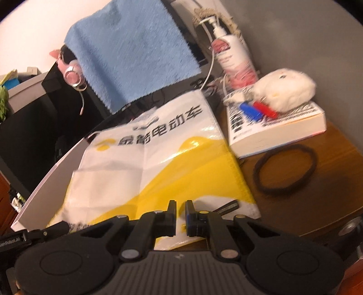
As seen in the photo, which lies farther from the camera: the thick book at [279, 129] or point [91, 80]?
It's point [91, 80].
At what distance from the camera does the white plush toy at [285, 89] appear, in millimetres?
Looks like 150 mm.
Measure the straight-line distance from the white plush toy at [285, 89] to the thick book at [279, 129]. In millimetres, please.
Around 50 mm, point to point.
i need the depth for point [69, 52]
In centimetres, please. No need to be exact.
Estimated at 37 cm.
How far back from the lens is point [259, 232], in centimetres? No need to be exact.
Point [259, 232] sits about 7 cm away.
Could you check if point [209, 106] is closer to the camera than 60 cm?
yep
